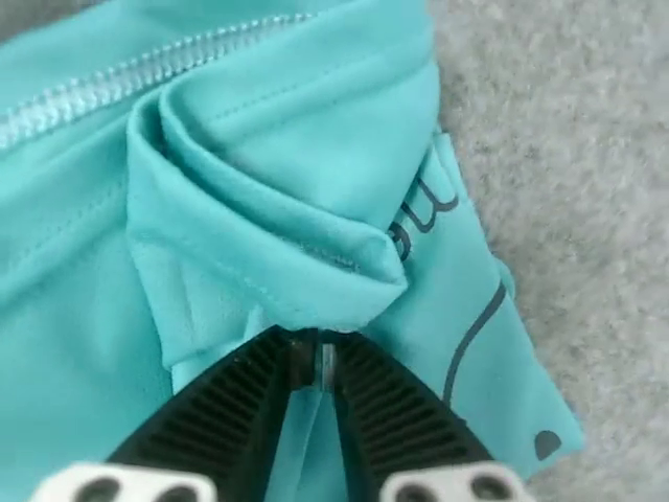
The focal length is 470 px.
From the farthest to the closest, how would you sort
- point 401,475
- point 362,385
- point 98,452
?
1. point 98,452
2. point 362,385
3. point 401,475

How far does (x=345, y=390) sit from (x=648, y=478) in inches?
5.84

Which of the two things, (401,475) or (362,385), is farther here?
(362,385)

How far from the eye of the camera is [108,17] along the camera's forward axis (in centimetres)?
11.5

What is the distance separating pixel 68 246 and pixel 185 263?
0.028 m

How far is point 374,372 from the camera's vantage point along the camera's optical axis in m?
0.107

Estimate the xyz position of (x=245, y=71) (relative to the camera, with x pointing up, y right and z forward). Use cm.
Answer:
(4.4, -2.5, 11.6)

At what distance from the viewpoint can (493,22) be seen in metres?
0.150

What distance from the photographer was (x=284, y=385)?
113mm

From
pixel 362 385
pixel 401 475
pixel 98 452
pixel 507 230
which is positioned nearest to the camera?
pixel 401 475

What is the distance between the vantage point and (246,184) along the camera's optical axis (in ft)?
0.376

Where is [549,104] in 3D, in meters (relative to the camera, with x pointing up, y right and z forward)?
(0.049, 0.068, 0.156)

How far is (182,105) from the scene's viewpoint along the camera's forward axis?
114mm

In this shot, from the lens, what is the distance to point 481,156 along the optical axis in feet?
0.501

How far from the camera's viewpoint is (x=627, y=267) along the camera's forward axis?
0.550ft

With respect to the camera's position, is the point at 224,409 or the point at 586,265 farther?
the point at 586,265

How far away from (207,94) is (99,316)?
6.4cm

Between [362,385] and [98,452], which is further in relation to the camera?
[98,452]

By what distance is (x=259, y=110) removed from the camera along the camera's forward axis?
0.118 meters

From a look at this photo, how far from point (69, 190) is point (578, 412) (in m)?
0.175

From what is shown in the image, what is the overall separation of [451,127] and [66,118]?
10.7 centimetres

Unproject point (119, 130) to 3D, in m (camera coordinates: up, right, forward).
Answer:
(0.030, -0.056, 0.117)
